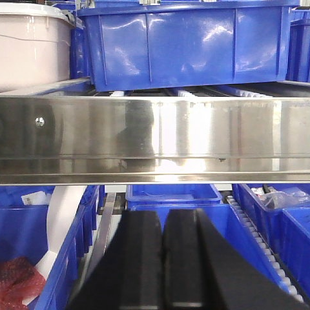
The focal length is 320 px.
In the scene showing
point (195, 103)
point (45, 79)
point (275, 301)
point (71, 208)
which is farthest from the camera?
point (71, 208)

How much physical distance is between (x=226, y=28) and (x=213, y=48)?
0.153 feet

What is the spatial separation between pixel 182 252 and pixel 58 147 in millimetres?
277

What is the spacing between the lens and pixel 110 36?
25.81 inches

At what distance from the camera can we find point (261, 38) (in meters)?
0.674

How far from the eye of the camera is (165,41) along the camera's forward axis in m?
0.665

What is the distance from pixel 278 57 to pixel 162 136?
47.0cm

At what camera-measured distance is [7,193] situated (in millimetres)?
923

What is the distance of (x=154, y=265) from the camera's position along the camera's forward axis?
8.4 centimetres

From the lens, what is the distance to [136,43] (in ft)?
2.177

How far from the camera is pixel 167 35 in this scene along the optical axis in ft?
2.168

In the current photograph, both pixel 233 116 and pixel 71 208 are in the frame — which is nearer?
pixel 233 116

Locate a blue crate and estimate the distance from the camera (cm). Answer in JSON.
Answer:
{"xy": [185, 42], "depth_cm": 66.7}

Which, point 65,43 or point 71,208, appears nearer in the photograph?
point 65,43

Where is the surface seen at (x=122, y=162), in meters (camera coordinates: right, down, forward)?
(-0.035, 0.008, 0.353)

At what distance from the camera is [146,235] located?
0.097m

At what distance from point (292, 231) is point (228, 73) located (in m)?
0.477

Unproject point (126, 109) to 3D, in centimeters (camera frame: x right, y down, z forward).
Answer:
(-3.0, -4.8, 33.5)
